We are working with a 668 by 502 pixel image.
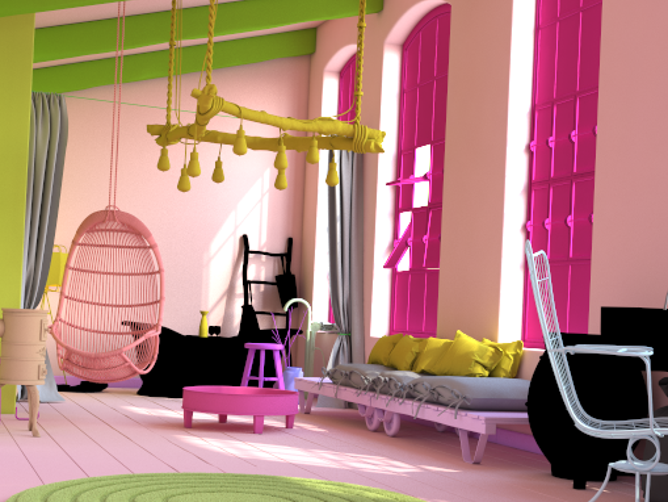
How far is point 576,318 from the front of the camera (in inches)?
317

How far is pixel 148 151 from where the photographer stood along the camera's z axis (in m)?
12.7

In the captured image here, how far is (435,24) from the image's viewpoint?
1069 centimetres

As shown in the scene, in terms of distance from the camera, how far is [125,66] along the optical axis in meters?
12.5

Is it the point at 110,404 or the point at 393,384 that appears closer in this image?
the point at 393,384

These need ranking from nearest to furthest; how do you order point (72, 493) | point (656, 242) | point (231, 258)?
point (72, 493) < point (656, 242) < point (231, 258)

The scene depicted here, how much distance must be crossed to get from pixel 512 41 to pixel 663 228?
2.50 metres

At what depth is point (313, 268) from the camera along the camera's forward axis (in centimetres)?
1284

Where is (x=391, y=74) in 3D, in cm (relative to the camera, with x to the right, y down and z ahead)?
(55, -169, 1128)

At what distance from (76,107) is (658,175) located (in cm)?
734

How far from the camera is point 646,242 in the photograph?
22.9 feet

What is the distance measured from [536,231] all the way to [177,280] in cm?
524

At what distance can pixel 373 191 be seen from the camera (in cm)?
1127

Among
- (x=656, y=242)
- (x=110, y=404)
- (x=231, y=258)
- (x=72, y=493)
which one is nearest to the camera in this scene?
(x=72, y=493)

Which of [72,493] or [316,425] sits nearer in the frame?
[72,493]

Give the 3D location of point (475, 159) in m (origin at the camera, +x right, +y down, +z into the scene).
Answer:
(1.12, -0.72, 9.22)

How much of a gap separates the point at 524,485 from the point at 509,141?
3235 millimetres

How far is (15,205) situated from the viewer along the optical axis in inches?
357

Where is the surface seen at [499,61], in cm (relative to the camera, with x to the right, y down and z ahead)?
(126, -144, 895)

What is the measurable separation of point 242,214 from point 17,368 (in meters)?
5.72

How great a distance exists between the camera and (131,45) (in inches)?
413

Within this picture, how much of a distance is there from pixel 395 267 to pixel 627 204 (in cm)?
386

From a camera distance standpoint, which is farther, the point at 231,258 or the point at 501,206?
the point at 231,258
